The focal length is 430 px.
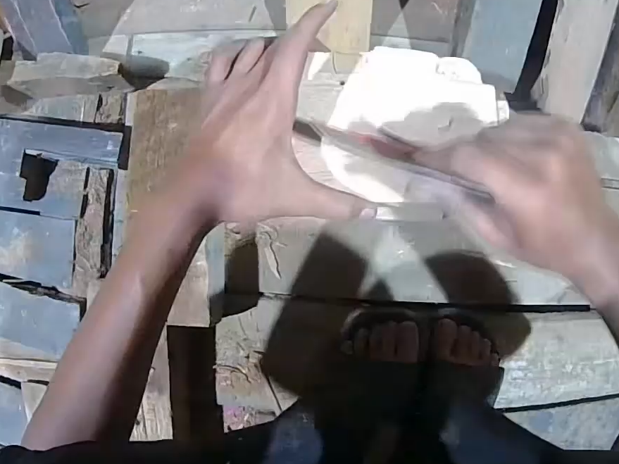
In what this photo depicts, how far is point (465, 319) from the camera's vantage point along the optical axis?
53.6 cm

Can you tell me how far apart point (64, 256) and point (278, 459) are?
0.476 meters

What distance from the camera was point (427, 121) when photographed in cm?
33.0

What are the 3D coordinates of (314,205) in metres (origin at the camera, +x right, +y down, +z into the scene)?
(0.004, -0.019, 0.307)

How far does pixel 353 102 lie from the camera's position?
331 mm

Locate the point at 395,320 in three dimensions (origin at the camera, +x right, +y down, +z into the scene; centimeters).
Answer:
(10.6, 10.9, 52.2)

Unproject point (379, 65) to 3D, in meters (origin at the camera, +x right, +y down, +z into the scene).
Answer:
(0.057, -0.137, 0.335)

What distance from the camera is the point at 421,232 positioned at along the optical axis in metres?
0.554

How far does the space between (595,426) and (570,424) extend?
0.056 m

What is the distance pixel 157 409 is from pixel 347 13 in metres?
0.552

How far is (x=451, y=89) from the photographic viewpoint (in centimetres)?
33.3

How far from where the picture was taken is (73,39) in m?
0.520

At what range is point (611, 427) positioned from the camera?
20.76 inches

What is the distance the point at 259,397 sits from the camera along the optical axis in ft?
1.793

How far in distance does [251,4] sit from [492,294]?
1.750 ft

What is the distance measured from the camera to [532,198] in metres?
0.205

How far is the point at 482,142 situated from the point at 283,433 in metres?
0.225
